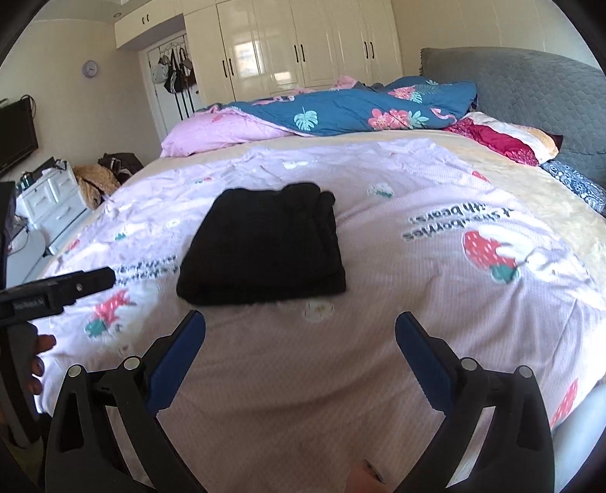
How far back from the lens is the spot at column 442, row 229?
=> 322 mm
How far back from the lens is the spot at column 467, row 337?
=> 165 mm
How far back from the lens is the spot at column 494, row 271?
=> 232 mm
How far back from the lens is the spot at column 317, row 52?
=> 1953 mm
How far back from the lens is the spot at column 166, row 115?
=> 2676 mm
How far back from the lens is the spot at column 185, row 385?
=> 175 mm
